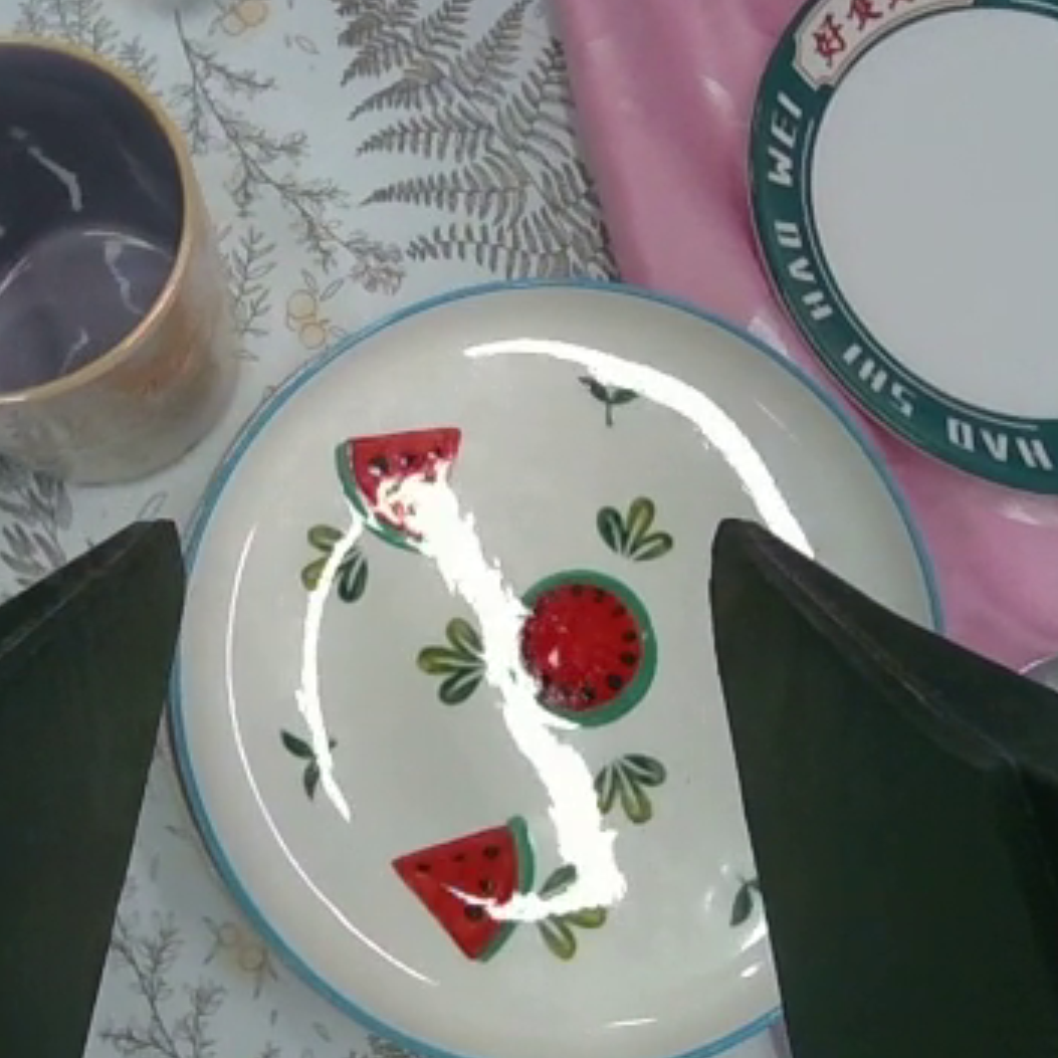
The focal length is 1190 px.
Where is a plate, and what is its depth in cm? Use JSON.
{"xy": [447, 715], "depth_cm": 31.5}
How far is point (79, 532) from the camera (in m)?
0.356
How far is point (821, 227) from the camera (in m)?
0.386
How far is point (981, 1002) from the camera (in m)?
0.074
